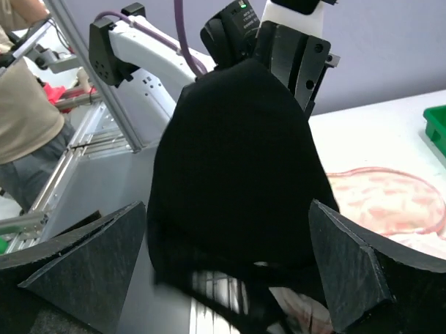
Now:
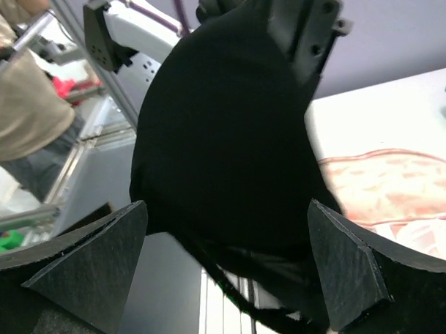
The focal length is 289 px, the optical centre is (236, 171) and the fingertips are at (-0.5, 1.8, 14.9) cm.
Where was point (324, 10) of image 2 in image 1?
[316, 50]
